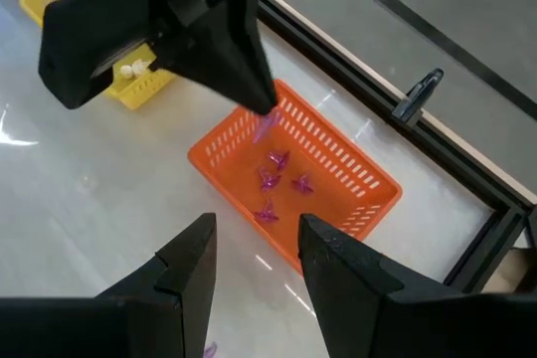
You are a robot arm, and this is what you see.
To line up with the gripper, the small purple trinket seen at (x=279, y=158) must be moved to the left in this image.
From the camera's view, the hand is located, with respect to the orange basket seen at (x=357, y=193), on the left.
